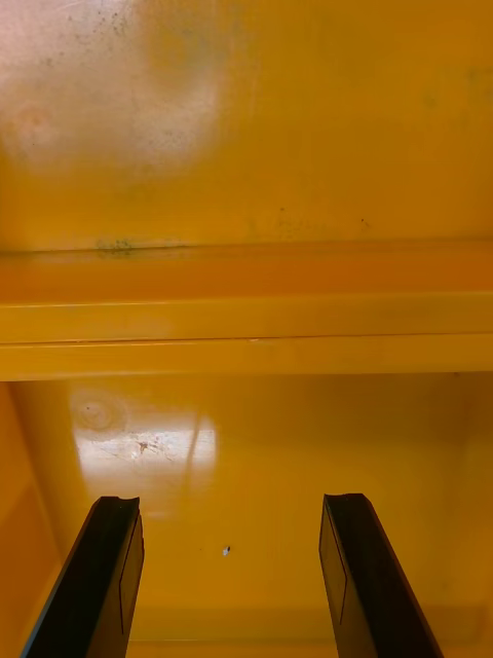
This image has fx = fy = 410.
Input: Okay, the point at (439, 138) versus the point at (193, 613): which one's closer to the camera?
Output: point at (439, 138)
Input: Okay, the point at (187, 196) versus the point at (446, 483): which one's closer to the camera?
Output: point at (187, 196)
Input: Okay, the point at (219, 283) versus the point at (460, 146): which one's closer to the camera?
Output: point at (219, 283)
